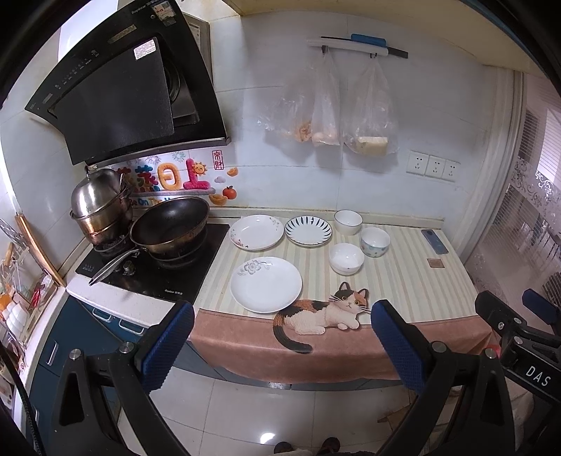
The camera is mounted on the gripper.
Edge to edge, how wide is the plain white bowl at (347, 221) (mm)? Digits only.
114
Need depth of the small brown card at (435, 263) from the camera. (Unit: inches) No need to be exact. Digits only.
27
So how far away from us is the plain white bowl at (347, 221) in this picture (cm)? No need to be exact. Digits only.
83
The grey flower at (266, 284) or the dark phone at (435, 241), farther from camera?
dark phone
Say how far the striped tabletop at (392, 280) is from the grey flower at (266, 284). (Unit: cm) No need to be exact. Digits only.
41
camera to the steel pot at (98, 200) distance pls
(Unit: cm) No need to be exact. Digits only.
61
